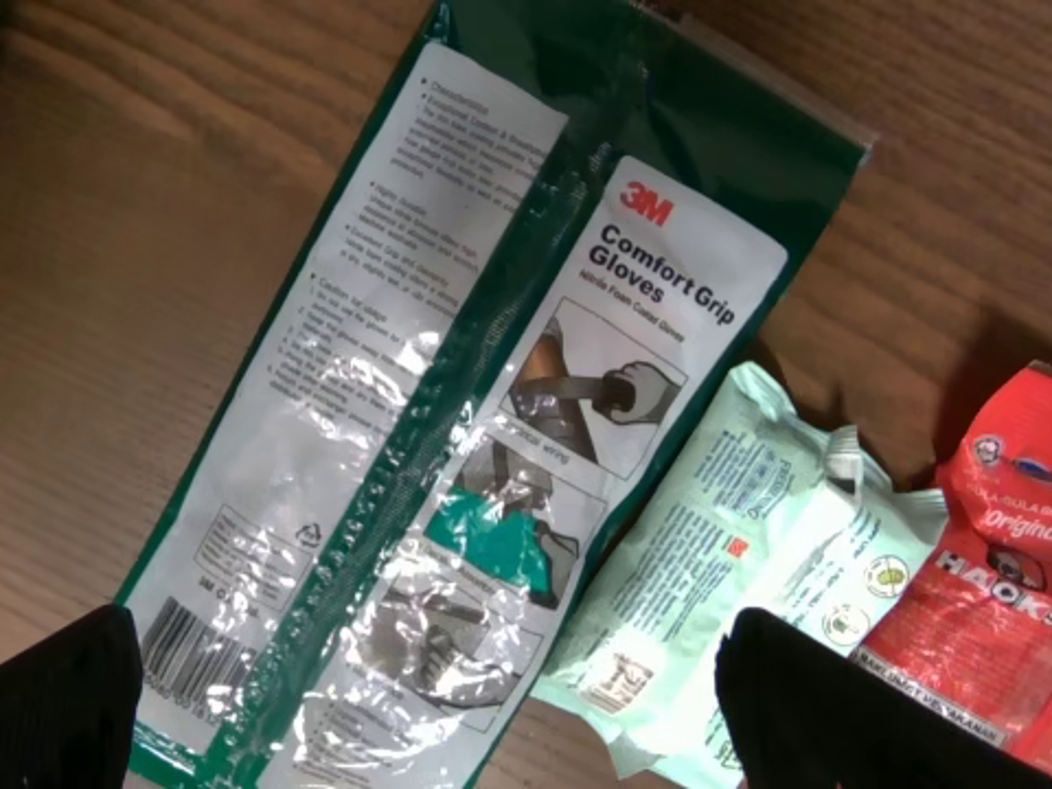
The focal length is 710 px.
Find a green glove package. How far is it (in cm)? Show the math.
Pixel: (581, 204)
Edge pixels: (269, 312), (617, 529)
Apparent size = √((617 - 269)² + (529 - 312)²) = 410 px
Actual size ≈ 12.9 cm
Distance = focal length × actual size / apparent size = 710 × 12.9 / 410 = 22.3 cm
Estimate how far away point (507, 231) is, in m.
0.213
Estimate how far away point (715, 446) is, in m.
0.216
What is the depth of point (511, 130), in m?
0.213
